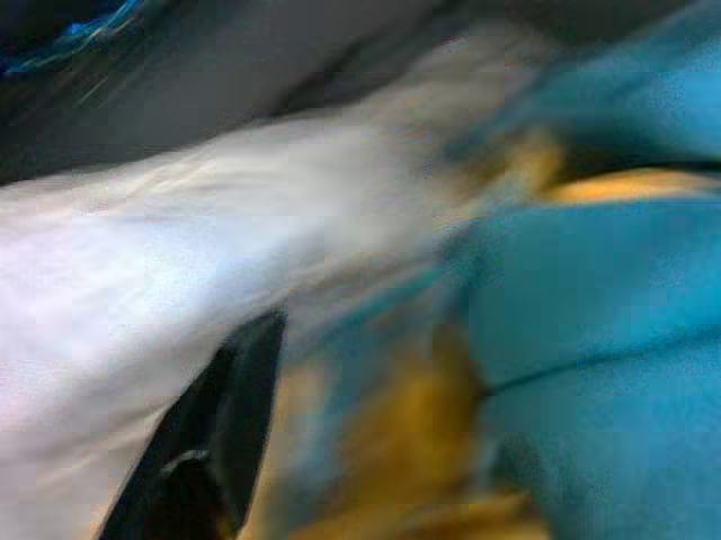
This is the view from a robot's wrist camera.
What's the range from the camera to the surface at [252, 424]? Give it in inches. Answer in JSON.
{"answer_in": 3.5}
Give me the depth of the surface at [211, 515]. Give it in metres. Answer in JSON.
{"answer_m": 0.075}
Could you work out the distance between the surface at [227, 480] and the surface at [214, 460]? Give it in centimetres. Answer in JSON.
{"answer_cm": 0.5}
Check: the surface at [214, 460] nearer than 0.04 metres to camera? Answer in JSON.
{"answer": false}
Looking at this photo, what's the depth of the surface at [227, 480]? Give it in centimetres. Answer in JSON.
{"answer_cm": 7.7}
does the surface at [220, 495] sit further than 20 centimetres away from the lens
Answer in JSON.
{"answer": false}
